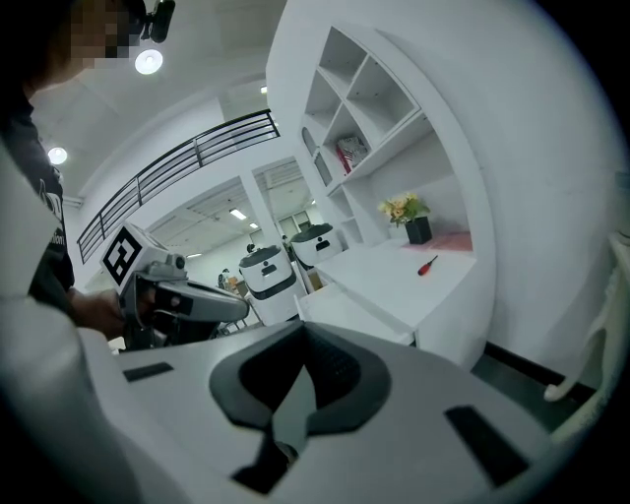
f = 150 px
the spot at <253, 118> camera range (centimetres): 226
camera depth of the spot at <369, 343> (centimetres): 7
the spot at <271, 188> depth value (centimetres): 374
